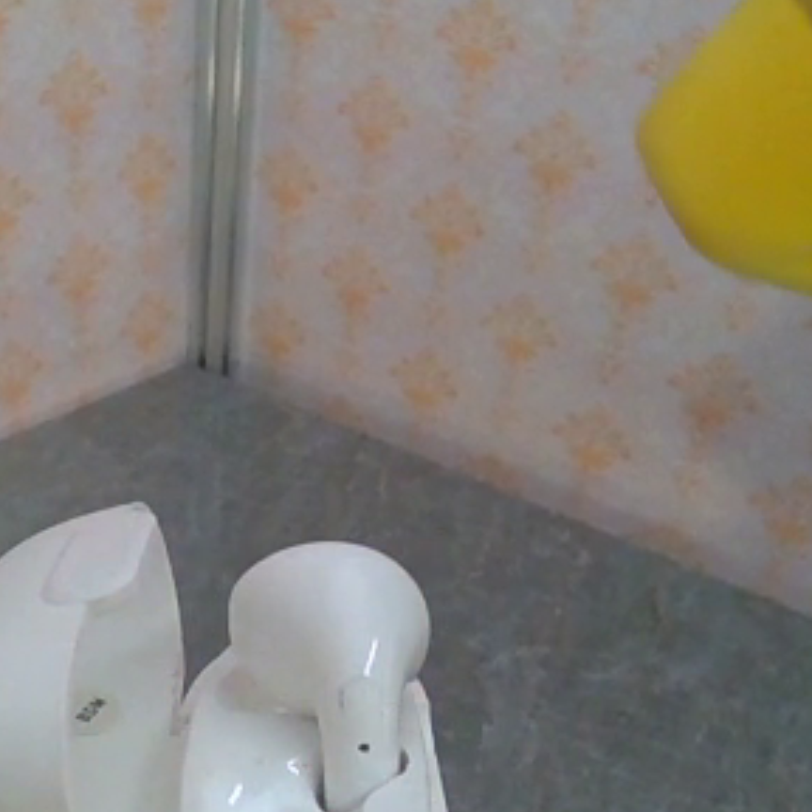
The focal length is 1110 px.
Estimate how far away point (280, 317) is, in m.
0.917
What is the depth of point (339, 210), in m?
0.840
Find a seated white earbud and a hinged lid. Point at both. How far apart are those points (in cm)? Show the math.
Seated white earbud: at (322, 621), depth ~ 8.0 cm
Hinged lid: at (49, 686), depth ~ 6.9 cm
Gap across the image ~ 1.8 cm
Depth gap = 8.0 - 6.9 = 1.1 cm
Straight-line distance = sqrt(gap across the image**2 + depth gap**2) = sqrt(1.8**2 + 1.1**2) = 2.1 cm
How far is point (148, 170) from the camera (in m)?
0.834
